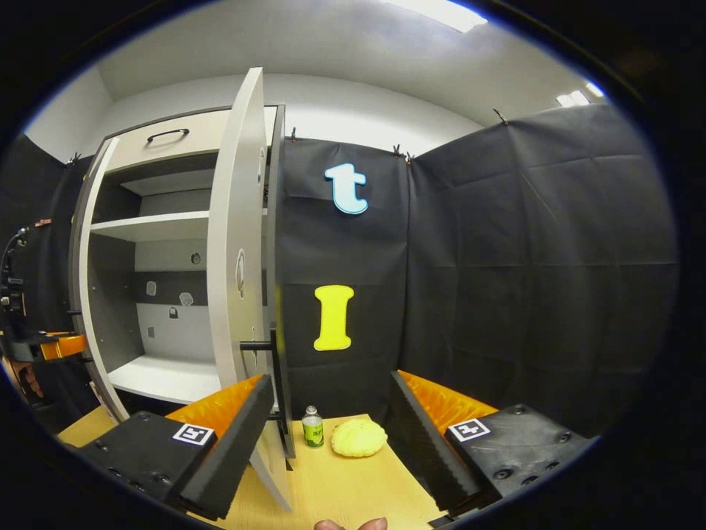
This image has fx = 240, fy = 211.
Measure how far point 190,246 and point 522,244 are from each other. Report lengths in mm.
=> Estimated: 1031 mm.
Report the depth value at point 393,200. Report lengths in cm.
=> Estimated at 103.8 cm.
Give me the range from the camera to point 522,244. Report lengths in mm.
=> Close to 619 mm.
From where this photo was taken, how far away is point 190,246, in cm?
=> It's roughly 57.8 cm from the lens.
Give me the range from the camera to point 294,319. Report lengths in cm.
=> Point 294,319 sits about 85.7 cm away.
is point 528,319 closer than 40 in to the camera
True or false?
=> True
